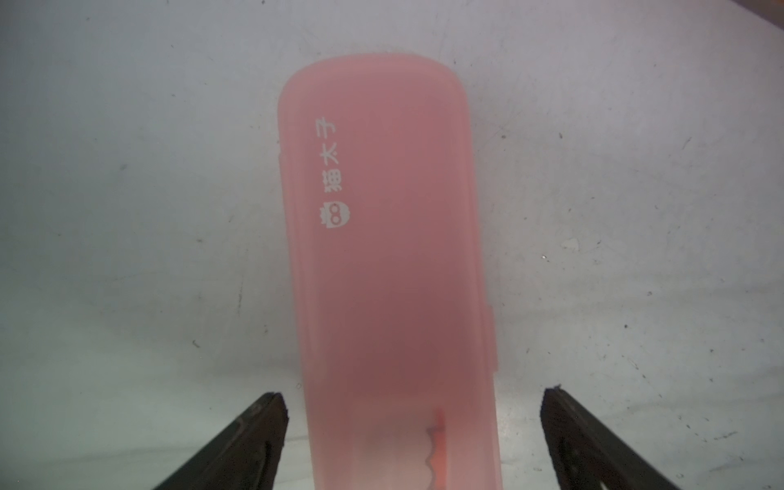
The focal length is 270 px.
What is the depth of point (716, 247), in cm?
13.4
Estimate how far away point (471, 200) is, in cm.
12.2
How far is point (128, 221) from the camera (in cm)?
11.0
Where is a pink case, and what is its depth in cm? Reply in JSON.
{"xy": [355, 131], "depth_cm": 11.2}
